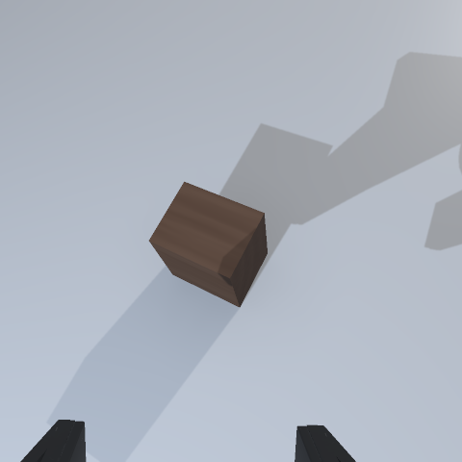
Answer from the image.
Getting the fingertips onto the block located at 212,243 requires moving 0.8 centimetres right, 3.6 centimetres up and 6.8 centimetres forward.
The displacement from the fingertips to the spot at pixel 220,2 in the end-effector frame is 1.9 centimetres right, 16.4 centimetres up and 20.7 centimetres forward.
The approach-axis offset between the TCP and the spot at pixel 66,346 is 9.7 centimetres.
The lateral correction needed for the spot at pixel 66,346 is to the left.
